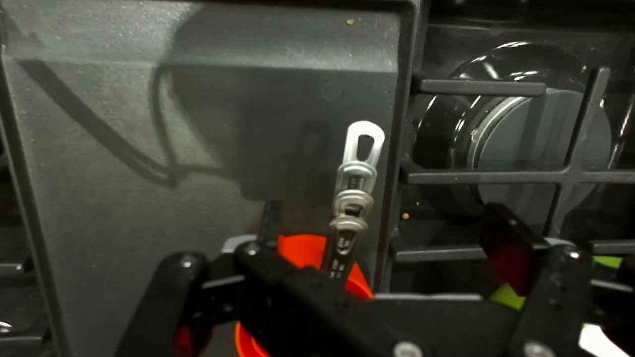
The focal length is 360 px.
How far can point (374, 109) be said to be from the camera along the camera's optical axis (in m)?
0.225

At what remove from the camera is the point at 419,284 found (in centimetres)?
36.4

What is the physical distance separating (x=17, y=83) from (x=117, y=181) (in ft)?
0.230

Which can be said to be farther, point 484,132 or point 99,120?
point 484,132

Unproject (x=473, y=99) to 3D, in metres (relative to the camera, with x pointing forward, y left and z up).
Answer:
(0.290, -0.124, 0.063)

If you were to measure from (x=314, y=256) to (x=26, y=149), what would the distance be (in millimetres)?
179

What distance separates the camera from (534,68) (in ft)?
0.956

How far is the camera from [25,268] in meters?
0.223

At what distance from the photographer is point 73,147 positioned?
0.686 ft

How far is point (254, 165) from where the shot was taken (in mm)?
228

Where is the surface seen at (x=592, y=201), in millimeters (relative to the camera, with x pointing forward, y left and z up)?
(344, -259, -21)

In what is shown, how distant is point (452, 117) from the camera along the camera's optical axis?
295 millimetres

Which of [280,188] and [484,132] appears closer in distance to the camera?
[280,188]

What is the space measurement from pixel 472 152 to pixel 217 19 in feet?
0.693

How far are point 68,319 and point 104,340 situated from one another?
28 mm

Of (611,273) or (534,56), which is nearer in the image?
(611,273)

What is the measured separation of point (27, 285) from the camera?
12.16 inches
